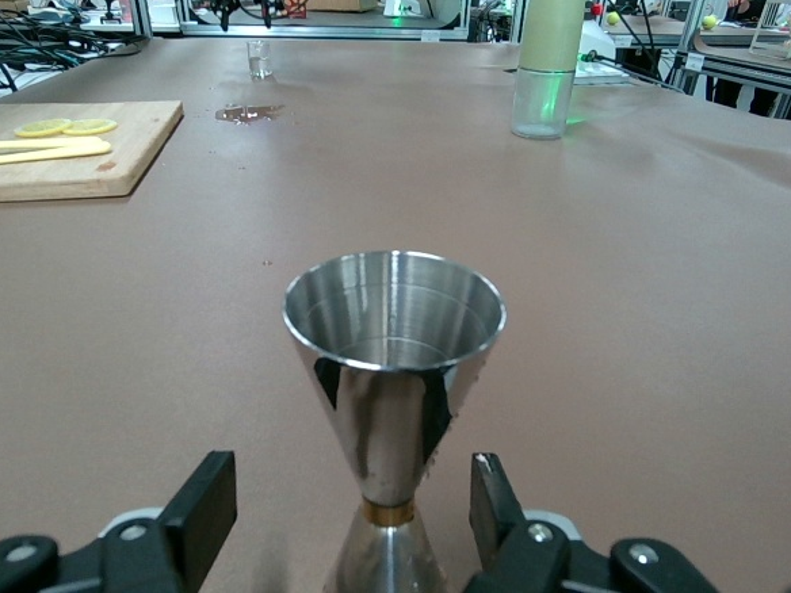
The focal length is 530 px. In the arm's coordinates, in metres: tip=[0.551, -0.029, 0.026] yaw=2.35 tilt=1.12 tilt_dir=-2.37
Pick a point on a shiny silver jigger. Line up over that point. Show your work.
Shiny silver jigger: pixel (396, 348)
Going straight down, the gripper lands at: (353, 471)
Gap right in the picture ≈ 0.013 m
Gap up in the picture ≈ -0.008 m (as if seen from straight overhead; perspective puts the point's pixel above the landing spot)
Picture right, in the arm's axes = (cos(yaw), sin(yaw)) = (cos(2.35), sin(2.35)) = (-0.703, 0.711)
Picture up, in the arm's axes = (-sin(yaw), cos(yaw)) = (-0.711, -0.703)
Move = gap right · picture right + gap up · picture up = 0.013 · (-0.703, 0.711) + (-0.008) · (-0.711, -0.703) = (-0.003, 0.015) m
Goal = tip + move = (0.551, -0.029) + (-0.003, 0.015) = (0.548, -0.014) m
Length of the move = √((-0.003)² + 0.015²) = 0.015 m
Lined up before the move (within 0.02 m)? 0.015 < 0.02, so yes
